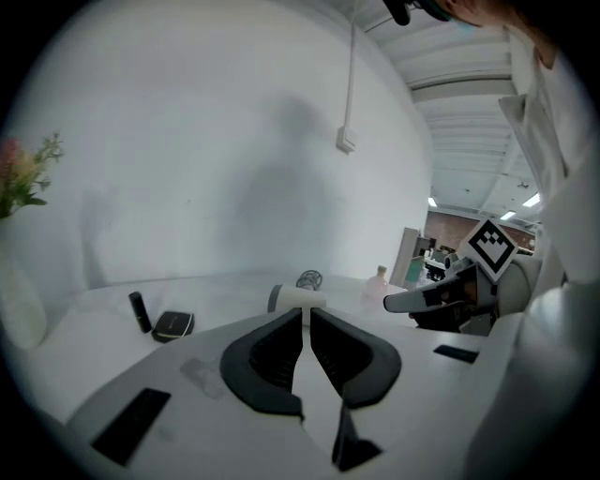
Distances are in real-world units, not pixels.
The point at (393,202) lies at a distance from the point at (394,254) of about 500 mm.
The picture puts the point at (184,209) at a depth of 308 mm.
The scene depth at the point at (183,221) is 314 mm.
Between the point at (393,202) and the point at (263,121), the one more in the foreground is the point at (263,121).
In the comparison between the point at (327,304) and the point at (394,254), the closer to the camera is the point at (327,304).
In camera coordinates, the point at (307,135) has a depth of 448 mm.
